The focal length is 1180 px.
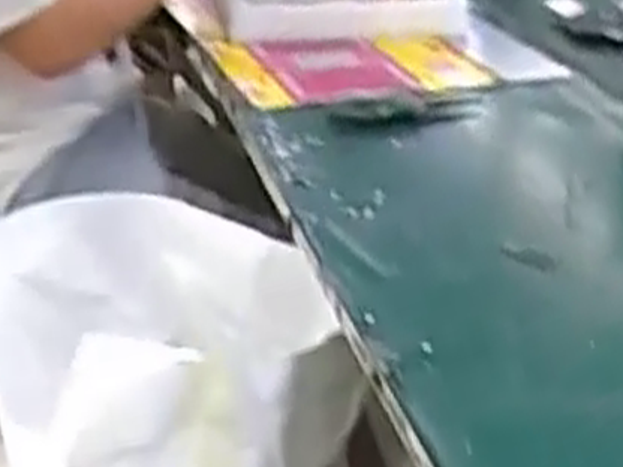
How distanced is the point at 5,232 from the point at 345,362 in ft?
1.342

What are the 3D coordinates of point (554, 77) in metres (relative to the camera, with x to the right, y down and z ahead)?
(0.274, -0.176, 1.312)

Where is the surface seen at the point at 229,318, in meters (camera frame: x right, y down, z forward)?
(-0.085, 0.088, 1.233)

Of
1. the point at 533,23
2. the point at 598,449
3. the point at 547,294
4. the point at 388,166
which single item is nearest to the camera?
the point at 598,449

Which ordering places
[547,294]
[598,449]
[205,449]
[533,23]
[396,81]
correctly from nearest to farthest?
[598,449] → [547,294] → [205,449] → [396,81] → [533,23]

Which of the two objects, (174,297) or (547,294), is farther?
(174,297)

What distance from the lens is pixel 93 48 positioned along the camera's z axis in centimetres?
146.9

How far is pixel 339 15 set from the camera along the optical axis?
149.7 cm

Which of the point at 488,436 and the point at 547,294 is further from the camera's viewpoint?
the point at 547,294

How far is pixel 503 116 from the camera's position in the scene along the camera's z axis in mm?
1271

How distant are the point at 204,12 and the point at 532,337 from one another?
84.2 cm

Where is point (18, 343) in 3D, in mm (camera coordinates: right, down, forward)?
(-312, 117, 1264)

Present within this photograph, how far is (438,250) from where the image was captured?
877mm

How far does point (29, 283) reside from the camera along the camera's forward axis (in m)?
1.221

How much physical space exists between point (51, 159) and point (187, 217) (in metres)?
0.358

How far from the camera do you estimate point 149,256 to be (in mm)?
1205

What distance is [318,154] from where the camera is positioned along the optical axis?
111.8cm

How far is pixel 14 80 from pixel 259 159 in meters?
0.382

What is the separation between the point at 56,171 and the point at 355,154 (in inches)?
19.23

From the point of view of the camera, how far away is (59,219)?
3.847 ft

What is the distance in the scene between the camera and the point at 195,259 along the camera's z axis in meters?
1.202

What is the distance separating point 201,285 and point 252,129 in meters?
0.186

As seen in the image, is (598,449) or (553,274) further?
(553,274)
